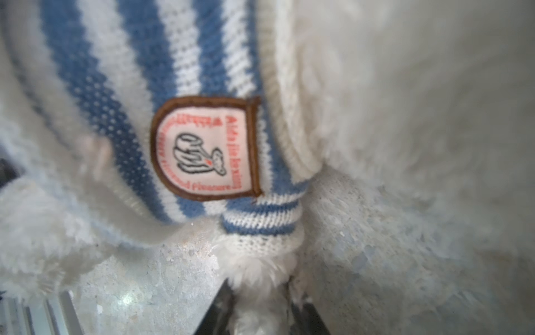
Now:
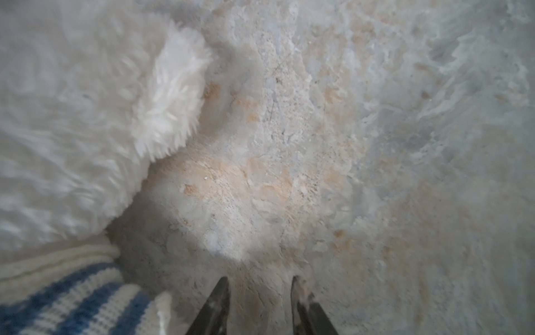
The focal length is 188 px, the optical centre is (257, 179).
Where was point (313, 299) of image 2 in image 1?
on the gripper
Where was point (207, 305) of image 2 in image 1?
on the gripper
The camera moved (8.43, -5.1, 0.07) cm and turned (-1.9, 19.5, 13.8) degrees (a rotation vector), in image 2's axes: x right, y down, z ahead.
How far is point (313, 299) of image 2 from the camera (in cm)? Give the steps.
Match in image 1: it moves with the camera, so can't triangulate
Estimated depth ≈ 7.8 cm
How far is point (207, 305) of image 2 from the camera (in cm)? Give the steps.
Match in image 1: it moves with the camera, so can't triangulate
Estimated depth ≈ 7.5 cm
